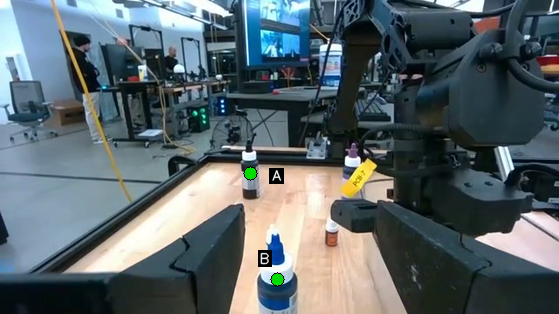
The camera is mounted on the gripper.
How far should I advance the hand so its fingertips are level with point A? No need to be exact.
Around 16 inches
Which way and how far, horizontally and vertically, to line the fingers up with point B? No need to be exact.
1 inch to the left / 4 inches down
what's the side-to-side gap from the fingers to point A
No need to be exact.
3 inches to the left
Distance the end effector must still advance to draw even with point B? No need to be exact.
Around 3 inches
